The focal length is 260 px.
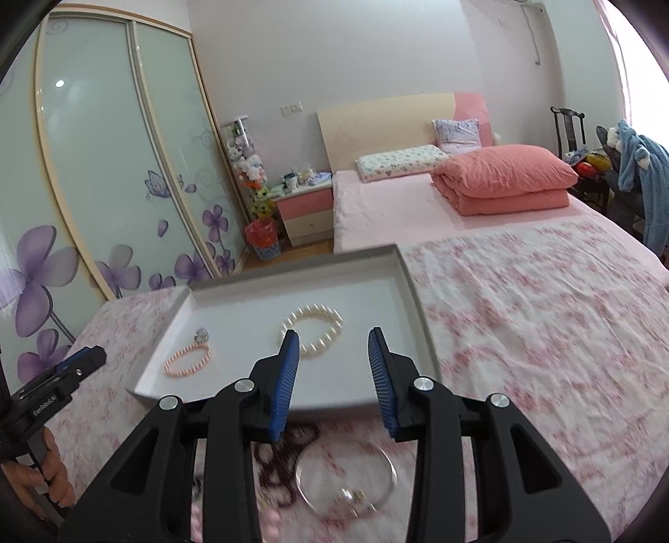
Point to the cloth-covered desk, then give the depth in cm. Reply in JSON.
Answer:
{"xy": [523, 317], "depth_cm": 20.7}

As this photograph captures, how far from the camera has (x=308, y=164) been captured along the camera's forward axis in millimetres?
2067

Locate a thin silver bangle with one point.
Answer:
[347, 480]

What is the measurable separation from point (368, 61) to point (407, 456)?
231.5cm

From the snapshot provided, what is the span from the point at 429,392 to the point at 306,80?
7.414ft

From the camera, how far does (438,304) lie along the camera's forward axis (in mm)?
260

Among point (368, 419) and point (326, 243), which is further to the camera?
point (326, 243)

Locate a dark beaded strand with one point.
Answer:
[272, 464]

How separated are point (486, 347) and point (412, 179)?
1.529 meters

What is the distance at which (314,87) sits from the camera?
1.696m

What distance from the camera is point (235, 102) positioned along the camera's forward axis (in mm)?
1737

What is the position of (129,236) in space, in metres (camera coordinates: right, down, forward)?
(-0.999, -0.172, 0.959)

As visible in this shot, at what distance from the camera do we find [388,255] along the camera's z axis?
1.062ft

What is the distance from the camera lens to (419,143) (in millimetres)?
1857

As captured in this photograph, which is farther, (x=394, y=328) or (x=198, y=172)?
(x=198, y=172)

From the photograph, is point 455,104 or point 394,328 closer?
point 394,328

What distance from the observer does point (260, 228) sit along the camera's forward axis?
205.7 cm

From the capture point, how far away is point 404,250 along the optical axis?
362 millimetres

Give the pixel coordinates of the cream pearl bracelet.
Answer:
(312, 331)

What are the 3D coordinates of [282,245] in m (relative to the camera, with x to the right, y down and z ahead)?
(-0.437, -0.222, 2.166)

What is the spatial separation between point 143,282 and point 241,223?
125.8 cm
